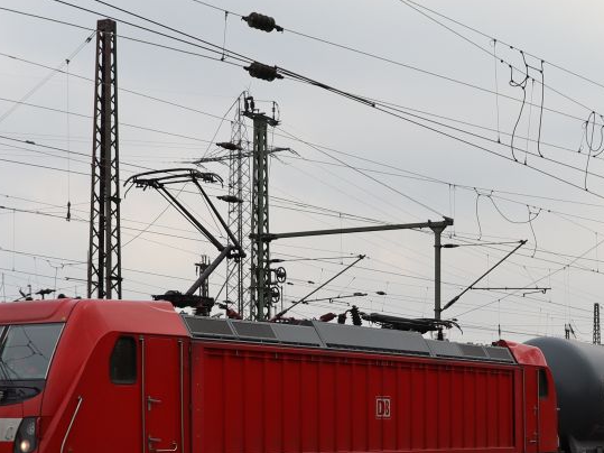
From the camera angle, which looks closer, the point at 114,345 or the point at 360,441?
the point at 114,345

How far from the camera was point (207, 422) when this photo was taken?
17.1 meters

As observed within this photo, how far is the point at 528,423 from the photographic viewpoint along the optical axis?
2602cm

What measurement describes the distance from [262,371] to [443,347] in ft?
20.1

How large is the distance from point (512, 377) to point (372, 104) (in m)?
7.07

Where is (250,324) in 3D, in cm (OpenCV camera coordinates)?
(-82, 156, 1849)

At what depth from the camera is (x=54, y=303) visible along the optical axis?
15923 millimetres

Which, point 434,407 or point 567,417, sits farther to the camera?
point 567,417

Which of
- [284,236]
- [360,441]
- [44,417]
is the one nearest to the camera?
[44,417]

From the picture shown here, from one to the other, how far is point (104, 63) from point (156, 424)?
9119 mm

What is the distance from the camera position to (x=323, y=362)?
19779 millimetres

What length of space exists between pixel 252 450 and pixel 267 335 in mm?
1860

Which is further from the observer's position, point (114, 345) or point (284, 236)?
point (284, 236)

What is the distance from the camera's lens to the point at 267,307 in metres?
31.3

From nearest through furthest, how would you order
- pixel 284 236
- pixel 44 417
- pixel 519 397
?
pixel 44 417 → pixel 519 397 → pixel 284 236

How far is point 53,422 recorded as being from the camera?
48.6 feet

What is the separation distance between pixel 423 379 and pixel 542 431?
5.47 m

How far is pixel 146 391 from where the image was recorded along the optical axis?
633 inches

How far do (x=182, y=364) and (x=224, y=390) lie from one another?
3.52ft

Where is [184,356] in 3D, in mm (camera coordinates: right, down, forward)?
(-1703, 1877, 16834)

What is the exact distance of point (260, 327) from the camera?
61.3ft

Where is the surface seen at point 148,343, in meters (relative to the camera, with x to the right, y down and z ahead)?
(-2.15, 1.65, 16.29)

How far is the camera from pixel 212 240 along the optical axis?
20.4 meters
